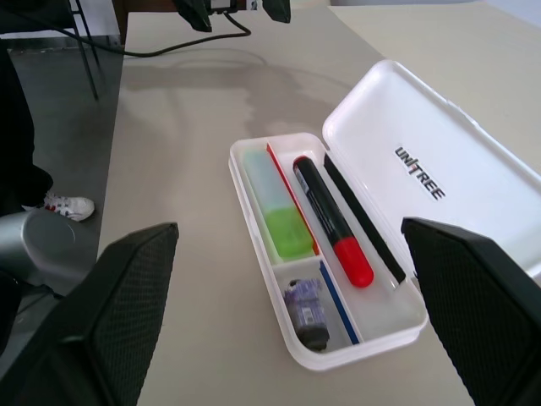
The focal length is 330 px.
how wide the red marker seen at (348,251) is?
Around 0.7 inches across.
Say the depth of the case seen at (407,156).
Depth: 10.1 inches.
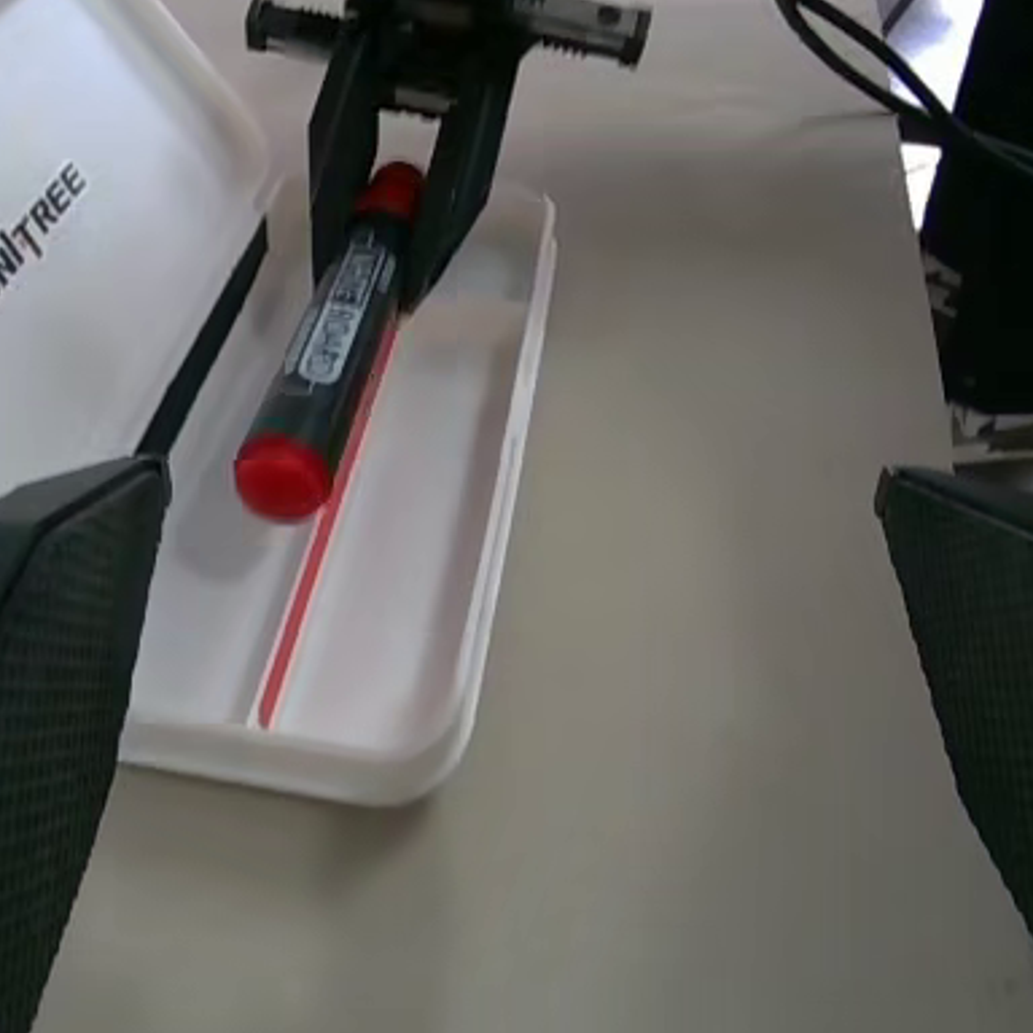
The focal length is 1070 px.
Say the depth of the red marker seen at (299,437).
Depth: 8.3 inches.
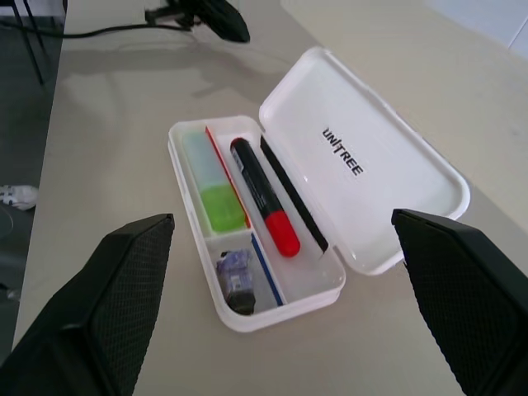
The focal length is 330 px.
Say the depth of the green marker seen at (224,210).
Depth: 9.8 inches.
